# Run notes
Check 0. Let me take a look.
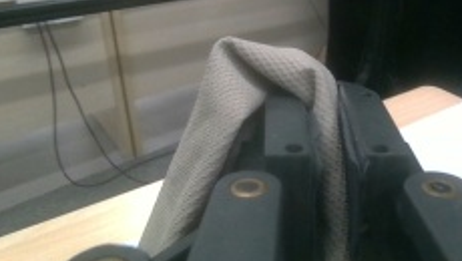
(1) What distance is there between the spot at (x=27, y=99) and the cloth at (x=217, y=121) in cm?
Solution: 143.6 centimeters
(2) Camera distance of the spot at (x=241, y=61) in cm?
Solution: 10.9 centimeters
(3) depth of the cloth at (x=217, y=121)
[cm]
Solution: 10.3 centimeters
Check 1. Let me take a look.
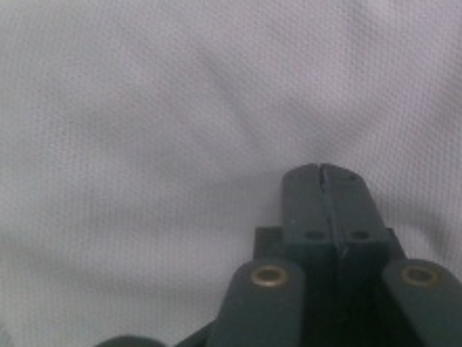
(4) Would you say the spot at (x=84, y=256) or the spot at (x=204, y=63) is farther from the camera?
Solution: the spot at (x=204, y=63)
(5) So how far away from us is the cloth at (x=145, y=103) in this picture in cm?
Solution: 12.8 centimeters
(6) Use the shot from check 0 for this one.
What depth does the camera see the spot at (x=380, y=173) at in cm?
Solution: 7.5 centimeters
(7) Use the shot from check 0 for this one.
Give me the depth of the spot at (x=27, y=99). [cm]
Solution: 139.8 centimeters
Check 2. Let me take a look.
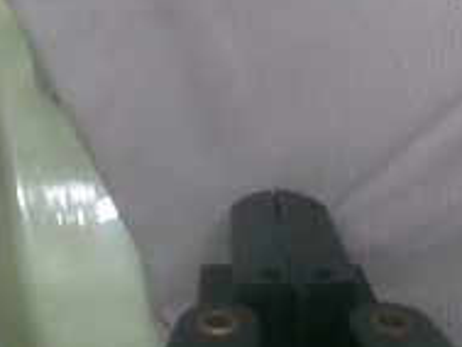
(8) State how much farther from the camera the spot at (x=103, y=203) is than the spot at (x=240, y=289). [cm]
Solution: 3.9 centimeters
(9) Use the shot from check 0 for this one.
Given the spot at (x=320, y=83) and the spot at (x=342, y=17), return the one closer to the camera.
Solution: the spot at (x=320, y=83)
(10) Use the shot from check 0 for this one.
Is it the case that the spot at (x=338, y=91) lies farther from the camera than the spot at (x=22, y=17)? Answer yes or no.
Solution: no
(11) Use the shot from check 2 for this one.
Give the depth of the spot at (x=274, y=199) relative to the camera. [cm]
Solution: 10.0 centimeters
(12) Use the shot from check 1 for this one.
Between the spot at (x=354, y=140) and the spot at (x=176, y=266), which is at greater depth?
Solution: the spot at (x=354, y=140)
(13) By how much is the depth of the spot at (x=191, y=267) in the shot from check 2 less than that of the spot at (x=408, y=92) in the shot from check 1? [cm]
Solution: 2.8 centimeters
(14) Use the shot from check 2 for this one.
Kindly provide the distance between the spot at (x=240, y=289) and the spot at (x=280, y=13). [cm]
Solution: 6.9 centimeters
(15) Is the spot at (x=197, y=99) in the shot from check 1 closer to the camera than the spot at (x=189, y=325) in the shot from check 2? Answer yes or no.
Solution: no
